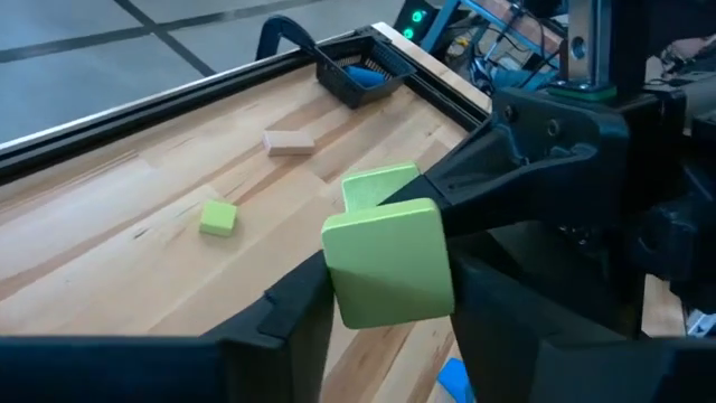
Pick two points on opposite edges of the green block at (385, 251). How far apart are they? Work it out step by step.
Physical size ≈ 3.3 cm
Opposite edges: (377, 206), (398, 324)
Size in the image = √((398 - 377)² + (324 - 206)²) = 120 px
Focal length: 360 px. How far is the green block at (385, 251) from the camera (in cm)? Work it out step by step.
Distance = focal length · physical size / size in the image = 360 · 3.3 / 120 = 9.9 cm
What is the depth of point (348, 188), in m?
0.141
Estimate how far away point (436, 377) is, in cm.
35.6
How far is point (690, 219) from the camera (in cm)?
10.0
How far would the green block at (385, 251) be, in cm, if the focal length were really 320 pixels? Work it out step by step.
Distance = focal length · physical size / size in the image = 320 · 3.3 / 120 = 8.8 cm
